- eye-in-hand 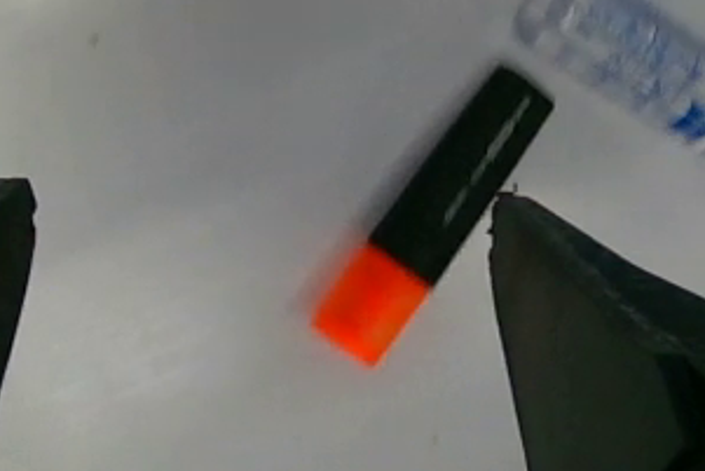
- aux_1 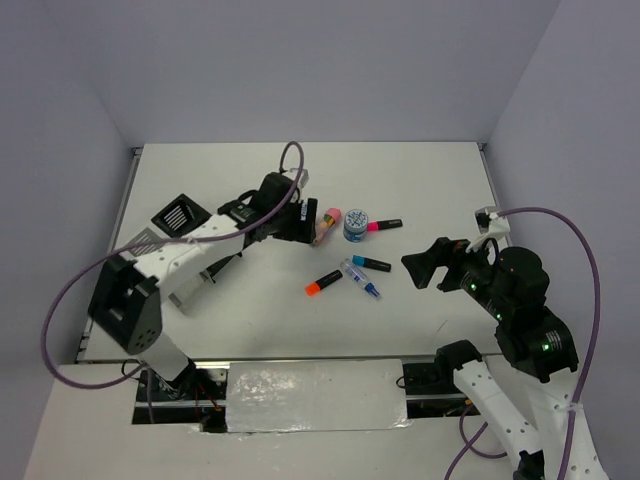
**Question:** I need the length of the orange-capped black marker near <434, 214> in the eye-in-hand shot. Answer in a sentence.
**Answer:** I make the orange-capped black marker near <434, 214> in the eye-in-hand shot about 102 millimeters.

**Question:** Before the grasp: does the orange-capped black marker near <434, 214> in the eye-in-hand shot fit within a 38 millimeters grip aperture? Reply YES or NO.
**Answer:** YES

